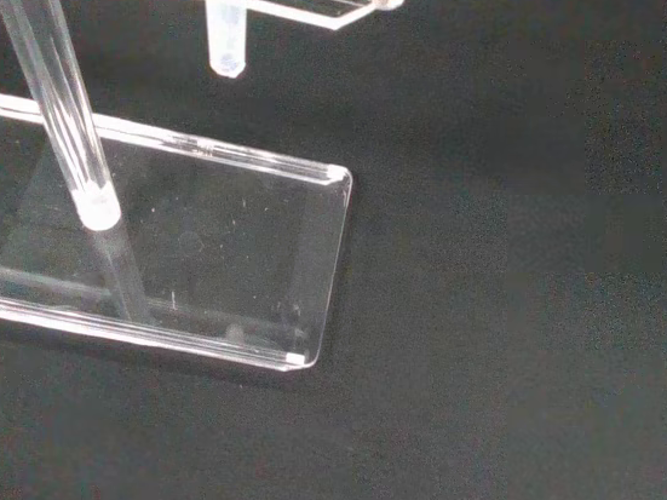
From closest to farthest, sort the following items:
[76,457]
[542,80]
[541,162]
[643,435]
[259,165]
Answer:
1. [76,457]
2. [643,435]
3. [259,165]
4. [541,162]
5. [542,80]

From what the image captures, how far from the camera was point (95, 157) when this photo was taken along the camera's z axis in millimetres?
270

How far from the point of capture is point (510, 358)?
306 mm

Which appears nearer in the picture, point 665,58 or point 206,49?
point 206,49

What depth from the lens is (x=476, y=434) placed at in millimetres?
289

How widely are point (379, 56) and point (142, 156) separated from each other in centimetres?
13.0

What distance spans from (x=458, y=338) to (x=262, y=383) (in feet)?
0.273

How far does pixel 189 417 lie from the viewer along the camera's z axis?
11.04 inches

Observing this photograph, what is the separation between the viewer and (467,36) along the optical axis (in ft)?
1.275

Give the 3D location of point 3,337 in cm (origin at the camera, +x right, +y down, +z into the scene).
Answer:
(-12.5, 3.3, 28.7)

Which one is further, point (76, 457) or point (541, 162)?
point (541, 162)

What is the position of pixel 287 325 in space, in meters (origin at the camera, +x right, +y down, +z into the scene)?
(-0.019, 0.030, 0.300)

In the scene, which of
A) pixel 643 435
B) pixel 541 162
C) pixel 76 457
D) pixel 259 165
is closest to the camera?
pixel 76 457

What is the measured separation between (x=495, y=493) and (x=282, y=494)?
80 millimetres

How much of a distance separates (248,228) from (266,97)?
0.074 meters

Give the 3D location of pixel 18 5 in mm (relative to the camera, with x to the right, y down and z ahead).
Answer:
(-82, -64, 199)

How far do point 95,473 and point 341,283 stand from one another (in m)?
0.119

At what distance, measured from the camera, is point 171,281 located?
11.92 inches

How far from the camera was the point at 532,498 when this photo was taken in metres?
0.280

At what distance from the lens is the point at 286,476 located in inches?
10.78

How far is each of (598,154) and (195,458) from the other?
23.6 centimetres

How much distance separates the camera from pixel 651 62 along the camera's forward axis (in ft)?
1.297

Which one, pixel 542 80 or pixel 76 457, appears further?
pixel 542 80
